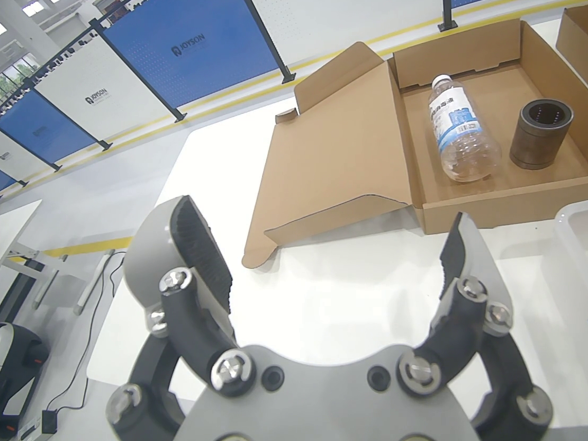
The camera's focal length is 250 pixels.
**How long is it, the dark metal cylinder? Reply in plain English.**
The real-world length of the dark metal cylinder comes to approximately 8.3 cm.

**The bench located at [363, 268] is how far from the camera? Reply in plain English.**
The bench sits 32.0 cm from the camera.

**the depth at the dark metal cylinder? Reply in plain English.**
The dark metal cylinder has a depth from the camera of 26.4 cm.

